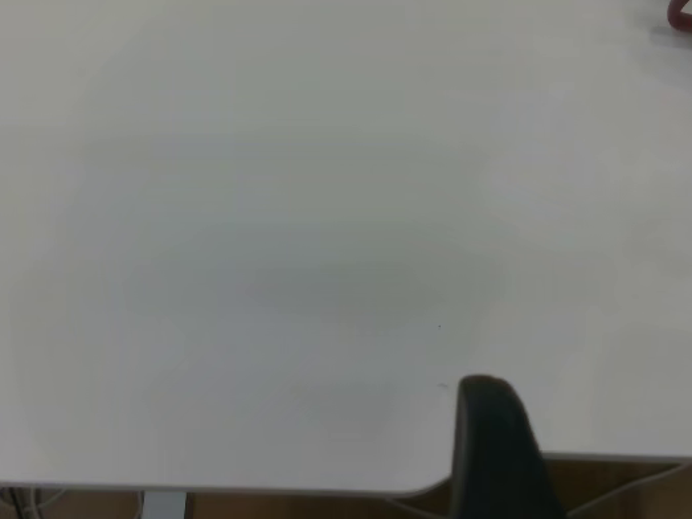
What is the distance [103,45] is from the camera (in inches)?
22.61

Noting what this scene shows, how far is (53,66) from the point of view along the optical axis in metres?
0.566

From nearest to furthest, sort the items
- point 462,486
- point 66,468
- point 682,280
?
point 462,486
point 66,468
point 682,280

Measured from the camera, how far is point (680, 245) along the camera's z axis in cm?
51.9

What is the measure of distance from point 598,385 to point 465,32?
268 mm

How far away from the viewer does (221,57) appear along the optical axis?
573 millimetres

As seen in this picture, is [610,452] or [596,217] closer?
[610,452]

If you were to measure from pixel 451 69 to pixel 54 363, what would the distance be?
328mm

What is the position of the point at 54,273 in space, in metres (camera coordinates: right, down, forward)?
(-0.180, 0.009, 0.501)

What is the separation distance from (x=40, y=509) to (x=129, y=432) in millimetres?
1034

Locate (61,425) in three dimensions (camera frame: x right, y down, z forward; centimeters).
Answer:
(-16.2, 9.5, 46.2)

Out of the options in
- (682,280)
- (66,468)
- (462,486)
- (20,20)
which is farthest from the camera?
(20,20)

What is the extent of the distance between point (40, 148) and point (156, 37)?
117 mm

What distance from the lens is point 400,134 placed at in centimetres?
55.0

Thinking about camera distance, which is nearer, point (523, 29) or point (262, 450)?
point (262, 450)

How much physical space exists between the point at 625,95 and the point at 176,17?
32.2cm

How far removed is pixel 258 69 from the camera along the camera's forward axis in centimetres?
57.0

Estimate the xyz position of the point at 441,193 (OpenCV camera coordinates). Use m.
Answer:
(0.062, -0.043, 0.531)

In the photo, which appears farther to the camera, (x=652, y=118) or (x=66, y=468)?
(x=652, y=118)

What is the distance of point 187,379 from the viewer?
0.475m

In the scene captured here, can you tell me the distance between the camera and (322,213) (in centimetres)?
52.3

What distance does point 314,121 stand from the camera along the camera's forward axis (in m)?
0.553

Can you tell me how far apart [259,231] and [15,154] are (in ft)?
0.568
